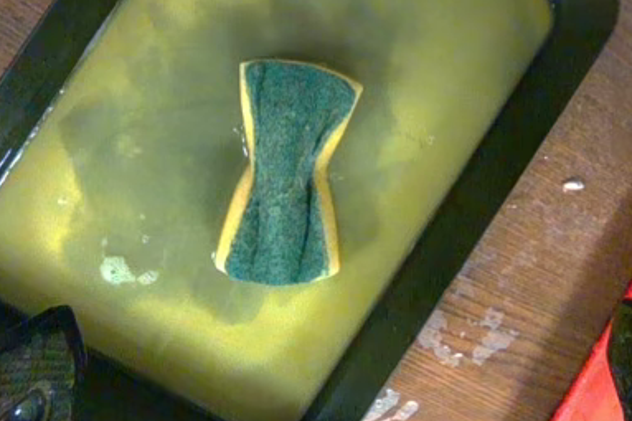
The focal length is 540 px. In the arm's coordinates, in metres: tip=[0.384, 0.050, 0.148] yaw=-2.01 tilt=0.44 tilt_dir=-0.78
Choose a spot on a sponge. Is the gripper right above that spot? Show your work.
Sponge: at (276, 250)
Spot straight below the gripper: (299, 211)
Gap right in the image ≈ -0.009 m
Gap up in the image ≈ -0.016 m
Image right, in the arm's axes = (cos(yaw), sin(yaw)) = (cos(-2.01), sin(-2.01)) = (-0.425, -0.905)
Image up, in the arm's axes = (-sin(yaw), cos(yaw)) = (0.905, -0.425)
Move = gap right × image right + gap up × image up = -0.009 × (-0.425, -0.905) + (-0.016) × (0.905, -0.425) = (-0.011, 0.015) m
Goal = tip + move = (0.384, 0.050) + (-0.011, 0.015) = (0.373, 0.065) m
Length of the move = √((-0.011)² + 0.015²) = 0.019 m
Lined up (within 0.02 m)? 0.019 < 0.02, so yes
